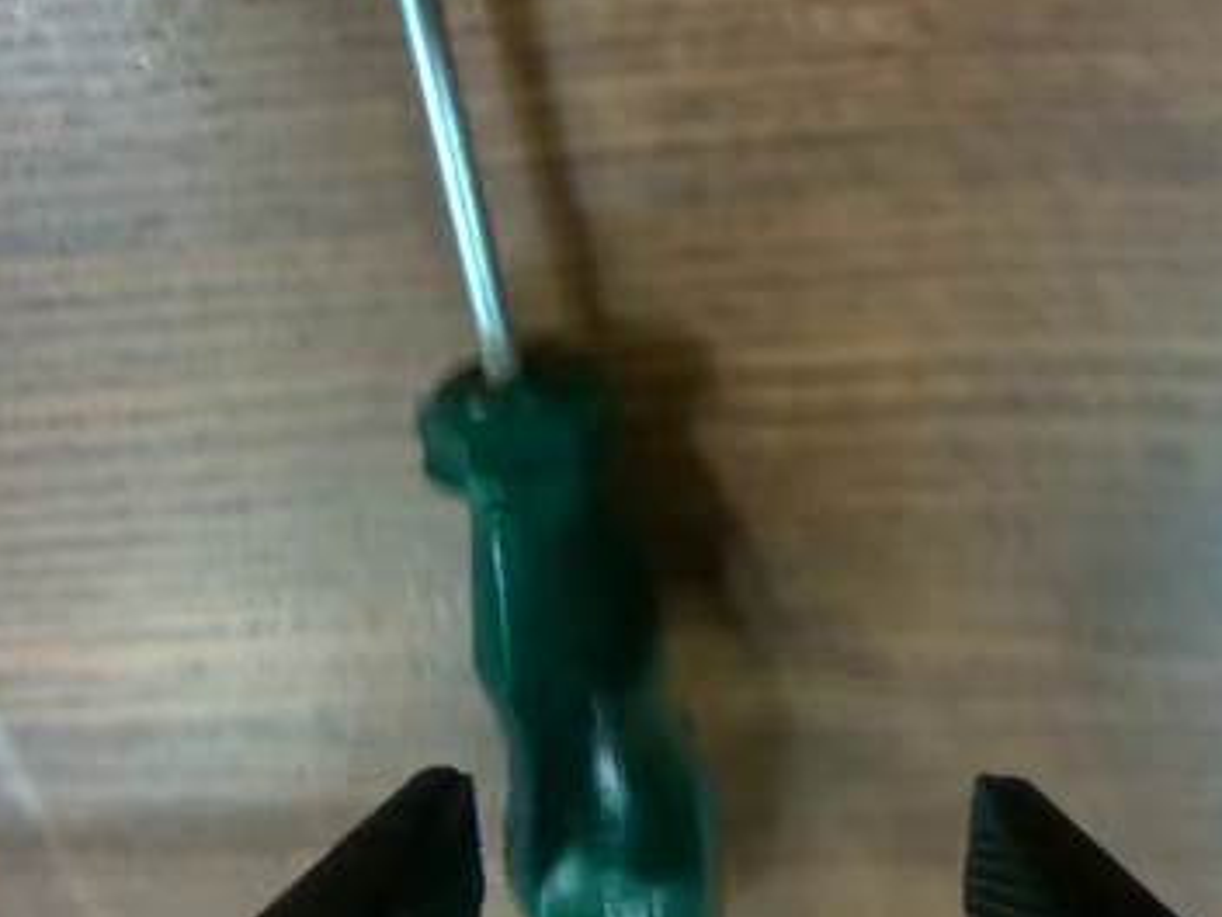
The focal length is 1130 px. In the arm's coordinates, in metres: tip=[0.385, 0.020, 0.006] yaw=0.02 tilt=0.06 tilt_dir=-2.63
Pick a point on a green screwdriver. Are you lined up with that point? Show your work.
Green screwdriver: pixel (609, 804)
Spot straight below the gripper: (735, 682)
Offset right in the image ≈ -0.010 m
Offset up in the image ≈ 0.001 m
Image right, in the arm's axes = (cos(yaw), sin(yaw)) = (cos(0.02), sin(0.02)) = (1.000, 0.020)
Image up, in the arm's axes = (-sin(yaw), cos(yaw)) = (-0.020, 1.000)
Move = offset right * image right + offset up * image up = -0.010 * (1.000, 0.020) + 0.001 * (-0.020, 1.000) = (-0.010, 0.001) m
Goal = tip + move = (0.385, 0.020) + (-0.010, 0.001) = (0.375, 0.021) m
Distance to move = sqrt((-0.010)^2 + 0.001^2) = 0.010 m
Lined up (within 0.02 m)? 0.010 < 0.02, so yes
